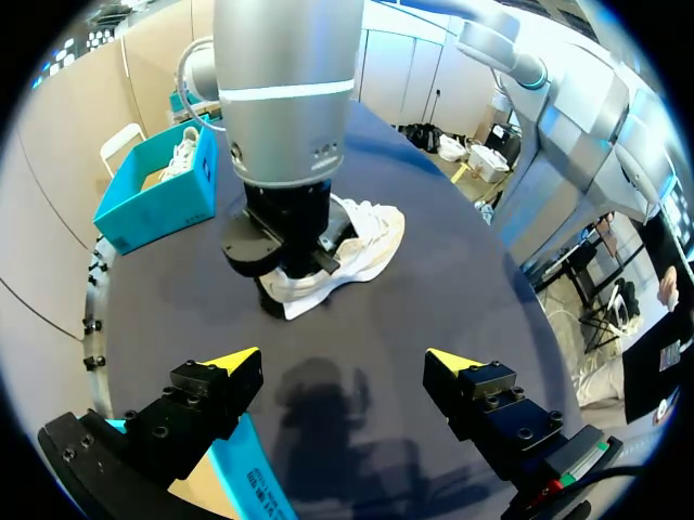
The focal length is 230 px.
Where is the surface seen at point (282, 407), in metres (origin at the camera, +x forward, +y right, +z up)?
(0.280, -0.091, -0.208)

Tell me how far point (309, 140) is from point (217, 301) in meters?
0.335

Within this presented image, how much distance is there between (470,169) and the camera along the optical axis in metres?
2.071

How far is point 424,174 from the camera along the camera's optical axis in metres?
0.595

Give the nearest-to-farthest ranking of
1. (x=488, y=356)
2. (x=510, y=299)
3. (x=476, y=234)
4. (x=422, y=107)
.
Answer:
(x=488, y=356), (x=510, y=299), (x=476, y=234), (x=422, y=107)

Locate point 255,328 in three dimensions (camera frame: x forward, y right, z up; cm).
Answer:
(34.0, -14.4, -10.2)

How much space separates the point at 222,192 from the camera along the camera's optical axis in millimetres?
501

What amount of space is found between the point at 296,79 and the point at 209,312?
375 mm

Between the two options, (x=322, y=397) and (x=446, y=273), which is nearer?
(x=322, y=397)

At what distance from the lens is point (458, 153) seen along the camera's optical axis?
2.018 metres

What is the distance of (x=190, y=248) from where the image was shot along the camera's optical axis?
0.408 m

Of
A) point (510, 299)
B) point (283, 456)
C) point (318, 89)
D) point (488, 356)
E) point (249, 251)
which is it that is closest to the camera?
point (318, 89)

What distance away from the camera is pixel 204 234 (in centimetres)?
43.0

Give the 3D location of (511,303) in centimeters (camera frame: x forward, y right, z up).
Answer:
(39.6, 36.0, -8.3)

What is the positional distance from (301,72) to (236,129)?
0.186 ft

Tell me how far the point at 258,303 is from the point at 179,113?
1.827 meters

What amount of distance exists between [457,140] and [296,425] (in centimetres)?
307.1

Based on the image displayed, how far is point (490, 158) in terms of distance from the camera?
1847 millimetres

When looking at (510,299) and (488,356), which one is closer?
(488,356)

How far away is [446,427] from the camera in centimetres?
27.2

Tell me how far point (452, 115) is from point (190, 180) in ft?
9.296

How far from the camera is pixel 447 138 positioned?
6.686 ft
